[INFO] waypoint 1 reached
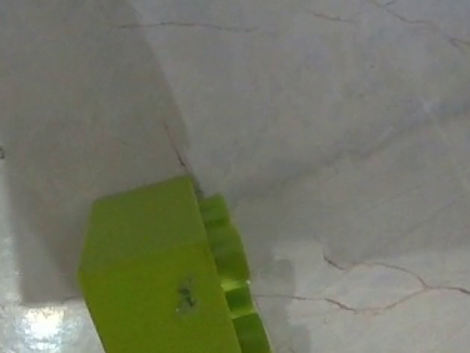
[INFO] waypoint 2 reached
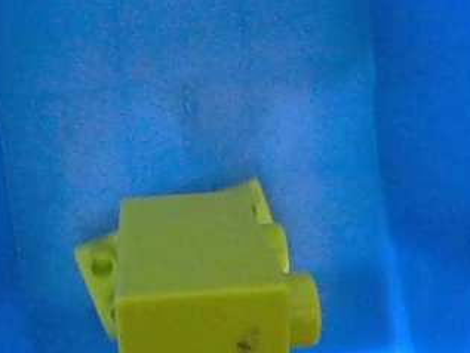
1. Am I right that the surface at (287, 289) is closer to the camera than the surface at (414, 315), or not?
yes
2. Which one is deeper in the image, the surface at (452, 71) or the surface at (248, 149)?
the surface at (248, 149)
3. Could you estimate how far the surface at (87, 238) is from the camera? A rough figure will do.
about 0.19 metres
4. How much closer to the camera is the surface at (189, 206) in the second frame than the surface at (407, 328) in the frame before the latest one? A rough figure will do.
0.04 metres
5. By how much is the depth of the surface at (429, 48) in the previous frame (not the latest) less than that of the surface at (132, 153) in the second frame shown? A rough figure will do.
0.08 metres
